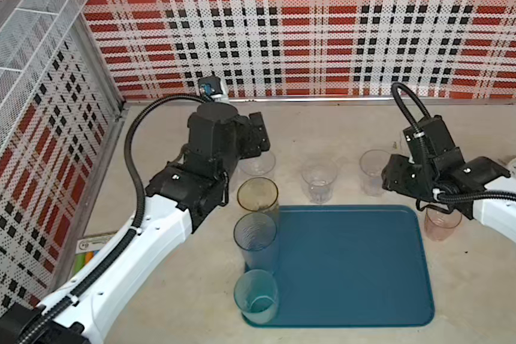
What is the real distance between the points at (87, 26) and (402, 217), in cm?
87.7
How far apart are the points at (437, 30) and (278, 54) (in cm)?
41.5
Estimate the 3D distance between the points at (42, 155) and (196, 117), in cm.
55.1
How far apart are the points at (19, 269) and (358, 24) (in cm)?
91.3
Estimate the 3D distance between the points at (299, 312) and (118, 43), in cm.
79.2
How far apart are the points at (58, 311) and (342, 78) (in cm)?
96.6
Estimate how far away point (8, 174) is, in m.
0.832
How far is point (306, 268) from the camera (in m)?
0.911
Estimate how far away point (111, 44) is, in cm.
111.7
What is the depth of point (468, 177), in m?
0.600
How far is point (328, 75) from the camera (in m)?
1.247
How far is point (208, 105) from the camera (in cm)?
62.0
